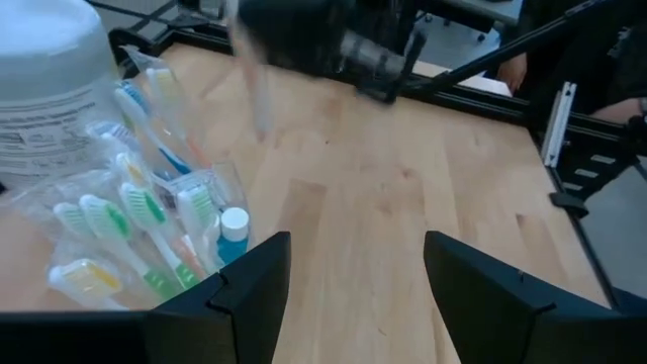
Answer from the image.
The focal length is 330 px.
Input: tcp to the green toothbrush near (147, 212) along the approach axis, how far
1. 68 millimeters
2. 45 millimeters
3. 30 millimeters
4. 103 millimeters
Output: 1
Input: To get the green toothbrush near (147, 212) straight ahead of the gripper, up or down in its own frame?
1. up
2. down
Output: 2
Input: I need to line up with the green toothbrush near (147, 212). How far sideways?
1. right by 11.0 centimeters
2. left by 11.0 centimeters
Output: 2
